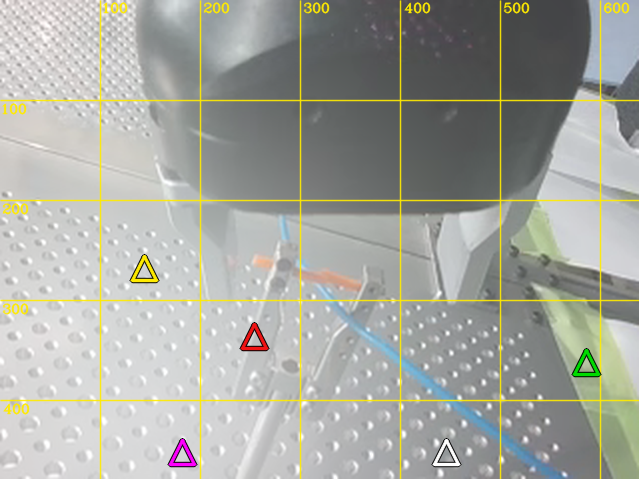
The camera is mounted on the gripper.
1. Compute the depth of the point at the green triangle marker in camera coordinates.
45.2 cm
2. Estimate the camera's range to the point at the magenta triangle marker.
29.4 cm
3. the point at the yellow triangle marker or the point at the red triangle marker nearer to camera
the point at the red triangle marker
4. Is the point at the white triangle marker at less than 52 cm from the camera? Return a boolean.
true
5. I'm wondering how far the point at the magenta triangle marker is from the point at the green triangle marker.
30.7 cm
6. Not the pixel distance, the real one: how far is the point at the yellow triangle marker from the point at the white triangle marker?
21.8 cm
